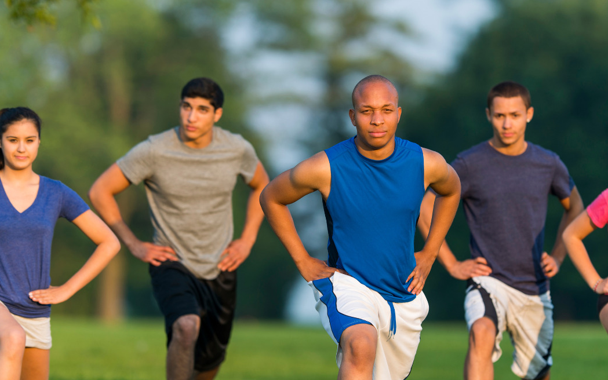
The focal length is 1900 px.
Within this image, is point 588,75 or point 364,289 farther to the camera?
point 588,75

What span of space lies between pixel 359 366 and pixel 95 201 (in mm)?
5904

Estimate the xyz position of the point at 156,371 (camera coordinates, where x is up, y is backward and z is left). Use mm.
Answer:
(-2864, -29921, 2321)

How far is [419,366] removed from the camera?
33.0m

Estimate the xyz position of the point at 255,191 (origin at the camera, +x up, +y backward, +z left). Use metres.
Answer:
(-0.01, -17.43, 0.44)

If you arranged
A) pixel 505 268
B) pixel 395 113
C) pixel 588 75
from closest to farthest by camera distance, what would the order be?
pixel 395 113, pixel 505 268, pixel 588 75

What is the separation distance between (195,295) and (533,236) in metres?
2.96

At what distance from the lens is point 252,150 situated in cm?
1734

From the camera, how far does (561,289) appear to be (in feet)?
257

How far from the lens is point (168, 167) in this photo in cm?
1623

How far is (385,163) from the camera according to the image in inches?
459

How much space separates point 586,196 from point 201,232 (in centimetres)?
5895

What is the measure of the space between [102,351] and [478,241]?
21.4 metres

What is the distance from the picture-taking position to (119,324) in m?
68.5

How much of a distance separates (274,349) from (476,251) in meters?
25.4

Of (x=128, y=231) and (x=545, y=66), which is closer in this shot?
(x=128, y=231)

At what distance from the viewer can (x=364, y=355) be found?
435 inches

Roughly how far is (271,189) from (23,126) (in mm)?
2352

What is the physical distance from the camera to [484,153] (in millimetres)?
15261

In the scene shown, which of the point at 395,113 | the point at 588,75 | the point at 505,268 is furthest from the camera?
the point at 588,75

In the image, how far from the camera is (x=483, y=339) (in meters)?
14.7

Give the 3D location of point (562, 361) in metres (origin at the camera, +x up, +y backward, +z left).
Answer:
(-2.95, -32.50, -4.43)

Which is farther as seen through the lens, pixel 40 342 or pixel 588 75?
pixel 588 75
